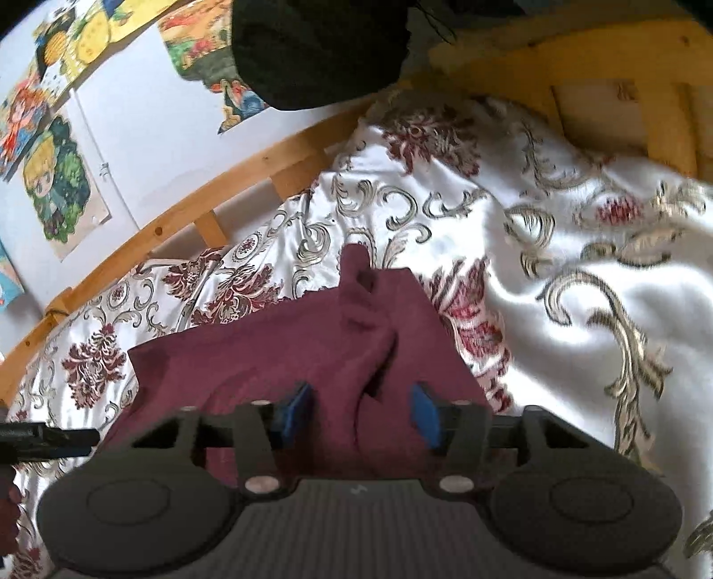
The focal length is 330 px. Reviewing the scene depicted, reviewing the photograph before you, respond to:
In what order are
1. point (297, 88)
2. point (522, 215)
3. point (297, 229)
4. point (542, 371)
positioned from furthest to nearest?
point (297, 229) → point (297, 88) → point (522, 215) → point (542, 371)

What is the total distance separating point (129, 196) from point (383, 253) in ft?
2.210

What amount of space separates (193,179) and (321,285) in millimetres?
485

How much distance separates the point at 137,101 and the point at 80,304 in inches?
20.85

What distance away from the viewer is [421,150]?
1.135ft

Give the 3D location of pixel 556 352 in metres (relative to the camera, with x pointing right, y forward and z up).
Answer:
(0.090, 0.132, -0.020)

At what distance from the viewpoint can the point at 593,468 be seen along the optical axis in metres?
0.051

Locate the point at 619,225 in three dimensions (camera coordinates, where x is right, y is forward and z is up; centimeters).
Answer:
(16.5, 15.7, 5.4)

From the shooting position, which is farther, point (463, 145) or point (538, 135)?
point (463, 145)

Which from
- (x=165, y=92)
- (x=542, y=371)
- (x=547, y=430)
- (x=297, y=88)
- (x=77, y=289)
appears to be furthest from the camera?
(x=77, y=289)

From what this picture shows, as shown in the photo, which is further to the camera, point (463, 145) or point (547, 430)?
point (463, 145)

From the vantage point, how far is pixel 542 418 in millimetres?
77

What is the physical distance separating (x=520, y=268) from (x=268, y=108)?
63.6 cm

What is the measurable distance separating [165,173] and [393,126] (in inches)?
20.97

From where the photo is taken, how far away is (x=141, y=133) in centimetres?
55.2

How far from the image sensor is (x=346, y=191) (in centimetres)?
43.5

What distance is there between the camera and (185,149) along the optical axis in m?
0.593

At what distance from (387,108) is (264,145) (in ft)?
1.011

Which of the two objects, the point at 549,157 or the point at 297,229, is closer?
the point at 549,157

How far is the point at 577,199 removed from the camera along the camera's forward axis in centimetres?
21.1

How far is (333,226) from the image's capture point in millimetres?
434

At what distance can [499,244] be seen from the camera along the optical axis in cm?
20.6

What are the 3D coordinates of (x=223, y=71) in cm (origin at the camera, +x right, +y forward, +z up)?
(-29.1, 52.2, 50.9)
